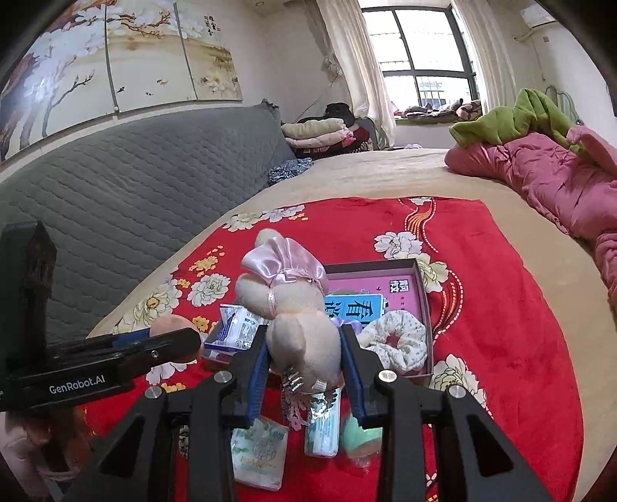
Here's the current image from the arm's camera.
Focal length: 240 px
1. What is the distance between the camera and the grey quilted headboard @ (116, 185)? Answer in a sentence.
In this image, the depth of the grey quilted headboard @ (116, 185) is roughly 55.9cm.
2. Tell me the depth offset from the beige plush bunny @ (299, 324) to the floral scrunchie @ (397, 342). Answer in a sentence.
Along the viewing axis, the floral scrunchie @ (397, 342) lies beyond the beige plush bunny @ (299, 324) by 15.9cm.
3. Could you tell me how far apart the floral scrunchie @ (397, 342) and the beige plush bunny @ (299, 324) really are? Answer in a sentence.
A straight line from the floral scrunchie @ (397, 342) to the beige plush bunny @ (299, 324) would be 20.5cm long.
4. need distance the grey quilted headboard @ (116, 185) to the spot at (256, 374)
Answer in a sentence.
A string stretched from the grey quilted headboard @ (116, 185) to the spot at (256, 374) would measure 83.8cm.
5. Which one is closer up, the spot at (188, 380) or the spot at (184, 311)? Answer in a sentence.
Between the spot at (184, 311) and the spot at (188, 380), the nearer to the camera turns out to be the spot at (188, 380).
6. If you stretched a string from the spot at (195, 281) straight to the spot at (189, 282), how long would it be? Answer in a sentence.
The distance of the spot at (195, 281) from the spot at (189, 282) is about 1.6cm.
7. Is the spot at (189, 282) less than 40cm out from the lens?
no
